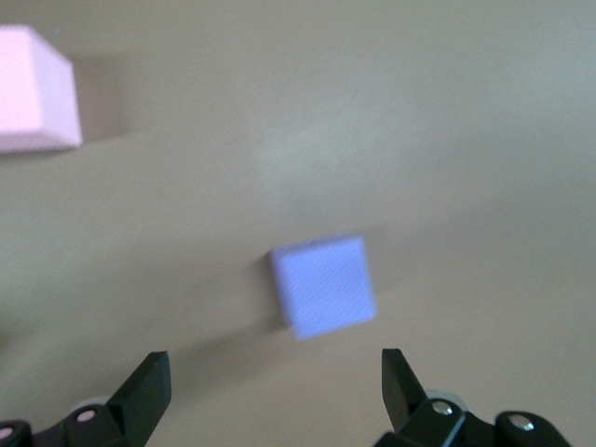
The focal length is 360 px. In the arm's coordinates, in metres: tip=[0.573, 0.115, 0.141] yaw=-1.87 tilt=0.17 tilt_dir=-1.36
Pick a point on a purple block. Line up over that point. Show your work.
Purple block: pixel (321, 274)
Spot straight below the gripper: (260, 289)
Gap right in the picture ≈ 0.042 m
Gap up in the picture ≈ 0.021 m
Picture right, in the arm's axes = (cos(yaw), sin(yaw)) = (cos(-1.87), sin(-1.87)) = (-0.295, -0.956)
Picture up, in the arm's axes = (-sin(yaw), cos(yaw)) = (0.956, -0.295)
Move = gap right × picture right + gap up × picture up = 0.042 × (-0.295, -0.956) + 0.021 × (0.956, -0.295) = (0.008, -0.046) m
New position = tip + move = (0.573, 0.115) + (0.008, -0.046) = (0.581, 0.069) m
Length of the move = √(0.008² + (-0.046)²) = 0.047 m
Lined up before the move (within 0.02 m)? 0.047 ≥ 0.02, so no
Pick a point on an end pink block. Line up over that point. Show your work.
End pink block: pixel (38, 93)
Spot straight below the gripper: (260, 289)
Gap right in the picture ≈ -0.141 m
Gap up in the picture ≈ 0.143 m
Picture right, in the arm's axes = (cos(yaw), sin(yaw)) = (cos(-1.87), sin(-1.87)) = (-0.295, -0.956)
Picture up, in the arm's axes = (-sin(yaw), cos(yaw)) = (0.956, -0.295)
Move = gap right × picture right + gap up × picture up = -0.141 × (-0.295, -0.956) + 0.143 × (0.956, -0.295) = (0.178, 0.093) m
New position = tip + move = (0.573, 0.115) + (0.178, 0.093) = (0.751, 0.208) m
Length of the move = √(0.178² + 0.093²) = 0.201 m
Lined up before the move (within 0.02 m)? 0.201 ≥ 0.02, so no
